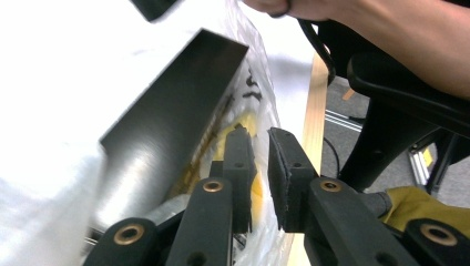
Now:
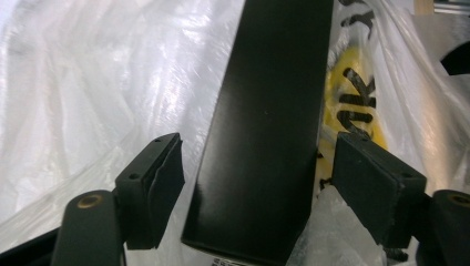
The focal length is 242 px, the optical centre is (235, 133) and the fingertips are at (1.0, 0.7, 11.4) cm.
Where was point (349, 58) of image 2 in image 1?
[243, 118]
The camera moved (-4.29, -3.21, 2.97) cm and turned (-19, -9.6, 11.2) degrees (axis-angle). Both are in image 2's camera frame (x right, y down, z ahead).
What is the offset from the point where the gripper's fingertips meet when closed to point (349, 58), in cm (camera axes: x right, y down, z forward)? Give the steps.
Match in image 1: (243, 118)
Lens distortion: small
Without the rotation = (243, 118) rotated by (19, 9.6, -11.2) degrees = (275, 26)
Parallax in x = 275 - 349 = -74 px
Pixels from centre = 275 - 235 = 40 px
Depth = (focal length · move right - pixels from centre · move ahead) / parallax = (242 · (-4.29) - 40 · 2.97) / (-74) = (-1038.18 - 118.8) / (-74) = -1156.98 / (-74) = 15.6 cm
Right of the camera = (x - centre x) · depth / focal length = (349 - 235) · 15.6 / 242 = 7.3 cm
Down from the camera = (y - centre y) · depth / focal length = (58 - 133) · 15.6 / 242 = -4.8 cm
Offset = (right, down, depth) - fingertips = (7.3, -4.8, 15.6) - (1.0, 0.7, 11.4) = (6.3, -5.5, 4.2) cm
Is that point where the fingertips would close? no
